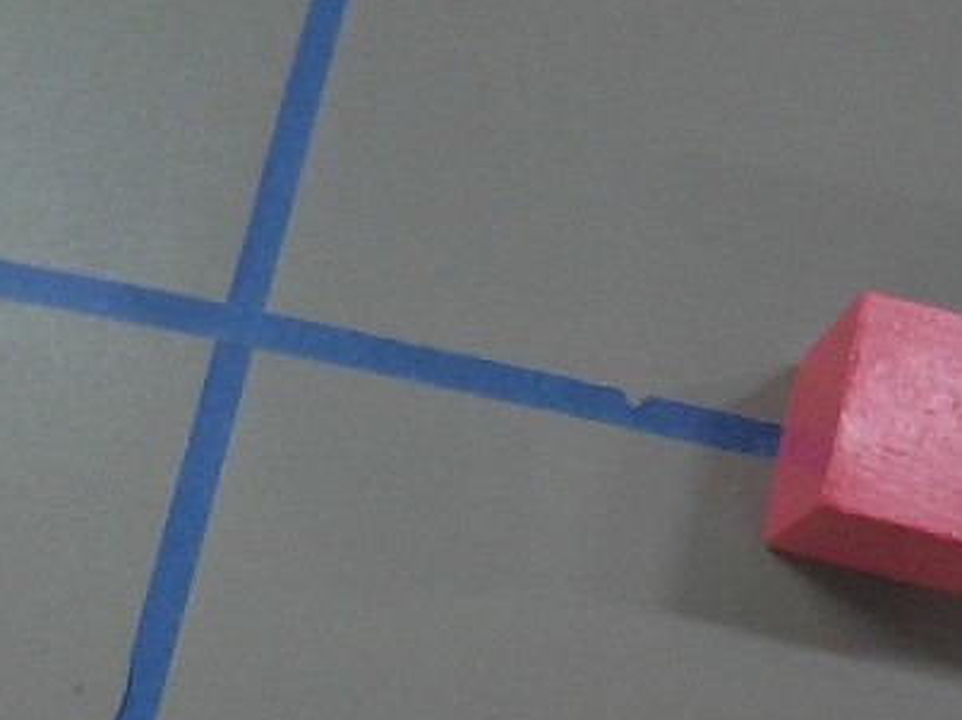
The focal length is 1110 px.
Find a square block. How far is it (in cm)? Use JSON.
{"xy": [932, 430], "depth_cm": 23.4}
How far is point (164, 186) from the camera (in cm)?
29.1
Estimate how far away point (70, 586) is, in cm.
27.1
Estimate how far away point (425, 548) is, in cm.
27.6
